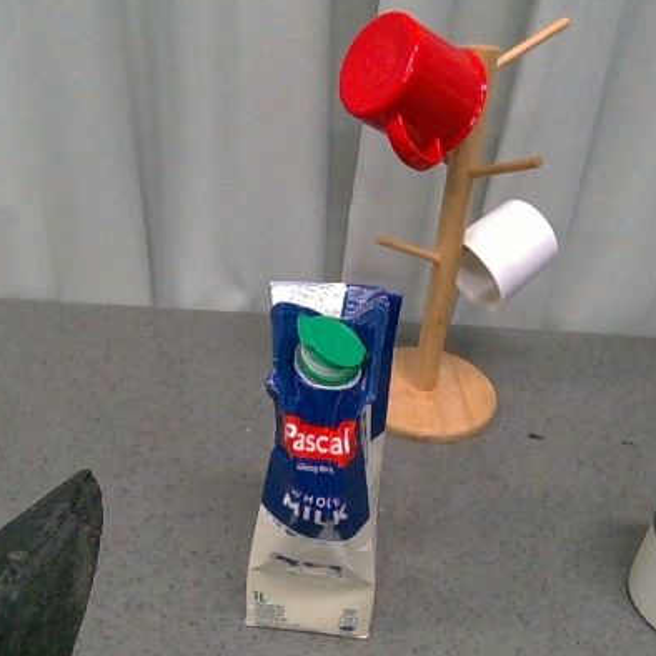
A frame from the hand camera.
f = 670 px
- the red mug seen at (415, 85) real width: 3.6 inches
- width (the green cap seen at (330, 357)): 1.2 inches
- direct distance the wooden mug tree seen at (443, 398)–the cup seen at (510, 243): 5.8 inches
